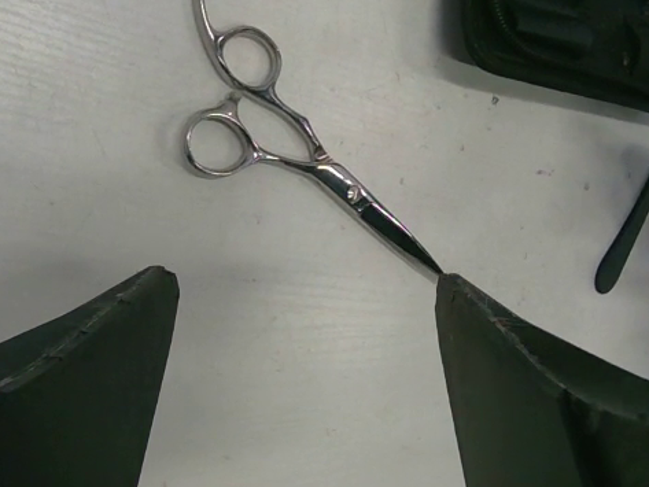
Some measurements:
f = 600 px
In this image, the black case seen at (590, 6) sits on the gripper's right.
The distance from the fingertips to the silver scissors seen at (320, 168) is 3.8 inches.
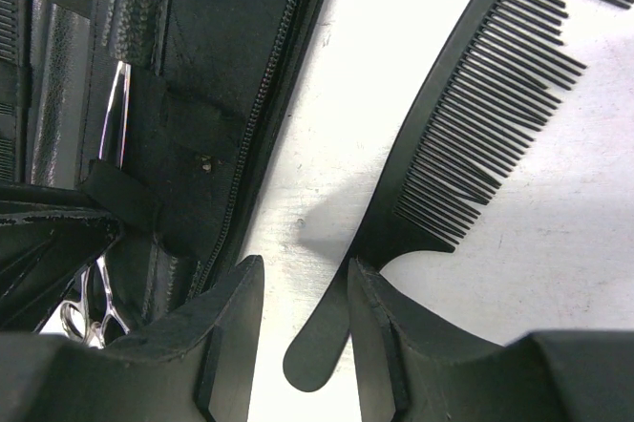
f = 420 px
In this image, the black comb seen at (486, 102) sits on the gripper's right.
The distance from the fingertips to the silver scissors seen at (95, 328) is 5.2 inches.
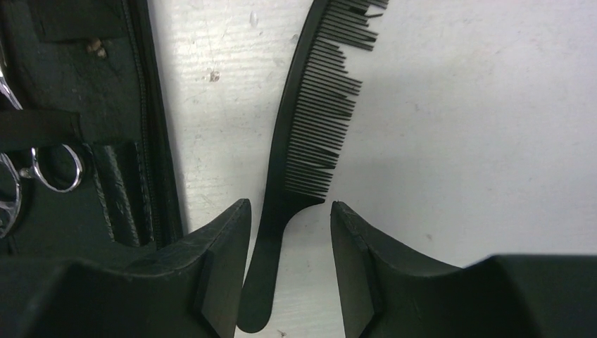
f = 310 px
In this image, the black case seen at (79, 41) sits on the gripper's left.
The distance from the fingertips to the black comb seen at (316, 105) is 2.0 inches.
